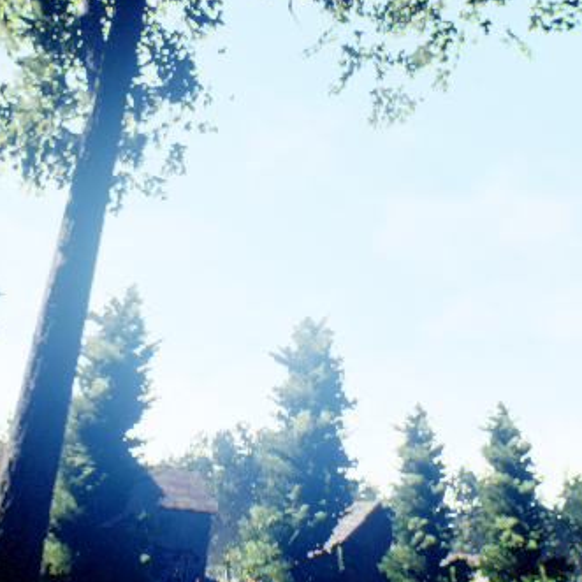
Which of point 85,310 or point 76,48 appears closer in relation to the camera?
point 85,310

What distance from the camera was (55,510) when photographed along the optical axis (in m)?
18.4

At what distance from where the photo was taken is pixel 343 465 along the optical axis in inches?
1017

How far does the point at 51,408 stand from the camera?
21.2ft

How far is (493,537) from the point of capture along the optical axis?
32096 mm

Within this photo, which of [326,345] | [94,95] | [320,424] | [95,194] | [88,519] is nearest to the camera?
[95,194]

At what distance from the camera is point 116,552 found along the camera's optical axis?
18607 millimetres

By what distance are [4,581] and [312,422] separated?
64.2 ft

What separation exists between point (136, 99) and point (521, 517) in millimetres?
31051

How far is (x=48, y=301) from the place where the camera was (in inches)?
270

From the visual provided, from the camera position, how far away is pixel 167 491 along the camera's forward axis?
56.4m

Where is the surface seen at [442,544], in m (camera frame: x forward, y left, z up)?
(26.89, -7.07, -11.98)

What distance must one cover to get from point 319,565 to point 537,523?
16.6 metres

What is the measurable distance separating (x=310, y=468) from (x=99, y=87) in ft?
64.8

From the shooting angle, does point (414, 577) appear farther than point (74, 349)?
Yes

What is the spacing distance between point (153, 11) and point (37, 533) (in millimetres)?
13170

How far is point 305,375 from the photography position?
2617 centimetres

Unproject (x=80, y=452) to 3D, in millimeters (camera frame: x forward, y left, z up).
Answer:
(20193, 7703, -5877)

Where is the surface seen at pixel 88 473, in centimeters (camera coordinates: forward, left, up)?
(1888, 690, -621)

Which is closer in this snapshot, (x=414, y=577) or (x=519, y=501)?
(x=414, y=577)

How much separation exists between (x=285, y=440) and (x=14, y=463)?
63.2 ft

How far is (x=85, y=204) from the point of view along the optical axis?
7.38 metres

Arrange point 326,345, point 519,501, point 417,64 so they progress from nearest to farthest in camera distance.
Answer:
point 417,64, point 326,345, point 519,501
